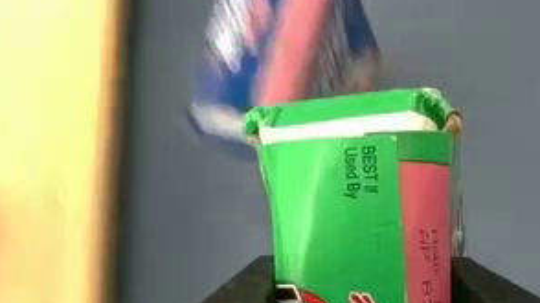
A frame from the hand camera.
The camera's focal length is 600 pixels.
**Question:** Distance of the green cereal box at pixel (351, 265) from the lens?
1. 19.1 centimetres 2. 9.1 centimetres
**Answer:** 2.

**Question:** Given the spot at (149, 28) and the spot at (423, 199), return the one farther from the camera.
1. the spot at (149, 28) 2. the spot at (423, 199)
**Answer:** 1.

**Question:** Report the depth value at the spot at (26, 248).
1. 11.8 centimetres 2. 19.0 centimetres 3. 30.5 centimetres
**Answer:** 3.

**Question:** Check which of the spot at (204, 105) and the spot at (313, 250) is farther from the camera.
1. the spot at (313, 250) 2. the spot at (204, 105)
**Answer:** 2.

